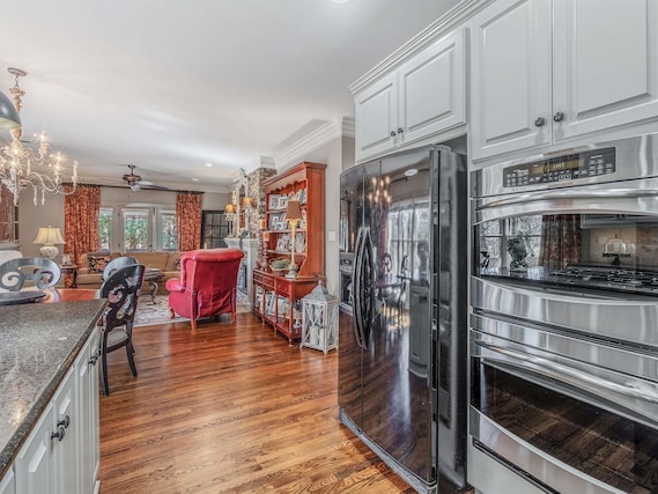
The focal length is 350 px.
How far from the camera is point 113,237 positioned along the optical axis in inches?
332

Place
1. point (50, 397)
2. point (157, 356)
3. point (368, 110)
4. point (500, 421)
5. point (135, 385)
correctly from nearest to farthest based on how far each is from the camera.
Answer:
point (50, 397) → point (500, 421) → point (368, 110) → point (135, 385) → point (157, 356)

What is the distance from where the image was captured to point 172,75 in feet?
9.59

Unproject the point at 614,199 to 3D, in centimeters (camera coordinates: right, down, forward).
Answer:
(88, -15, 104)

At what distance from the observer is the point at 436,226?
158cm

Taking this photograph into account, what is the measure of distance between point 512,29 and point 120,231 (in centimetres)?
914

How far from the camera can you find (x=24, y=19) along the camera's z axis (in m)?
2.20

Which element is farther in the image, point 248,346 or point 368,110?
point 248,346

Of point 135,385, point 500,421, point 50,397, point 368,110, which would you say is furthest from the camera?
point 135,385

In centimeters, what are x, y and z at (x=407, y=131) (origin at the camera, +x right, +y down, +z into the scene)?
(45, -66, 194)

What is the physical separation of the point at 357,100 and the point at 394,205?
1.05 metres

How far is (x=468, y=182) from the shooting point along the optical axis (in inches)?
62.2

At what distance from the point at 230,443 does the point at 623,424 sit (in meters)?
1.99

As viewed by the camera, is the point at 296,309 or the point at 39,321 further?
the point at 296,309

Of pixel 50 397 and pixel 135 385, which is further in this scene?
pixel 135 385

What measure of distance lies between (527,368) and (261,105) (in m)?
3.31

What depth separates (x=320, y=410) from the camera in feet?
8.40

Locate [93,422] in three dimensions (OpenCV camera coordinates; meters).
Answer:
(-1.06, 0.79, 1.60)

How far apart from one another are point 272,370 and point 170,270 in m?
5.82

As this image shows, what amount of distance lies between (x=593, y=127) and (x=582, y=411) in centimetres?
96

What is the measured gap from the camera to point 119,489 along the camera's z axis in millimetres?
1760

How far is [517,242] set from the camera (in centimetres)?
138

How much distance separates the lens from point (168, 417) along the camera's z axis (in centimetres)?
247
